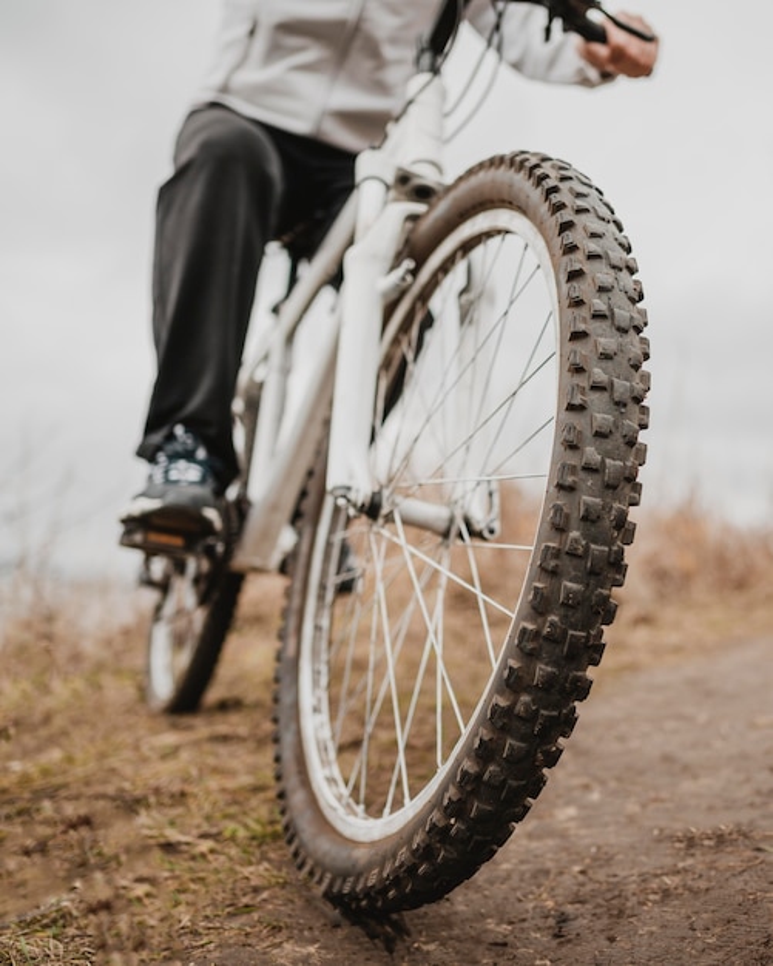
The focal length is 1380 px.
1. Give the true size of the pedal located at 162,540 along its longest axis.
About 10 cm.
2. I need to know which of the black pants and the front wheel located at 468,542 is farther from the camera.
The black pants, I'd say.
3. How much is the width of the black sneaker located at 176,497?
Maybe 9 cm.
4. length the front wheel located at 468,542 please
I'd say 71 cm.
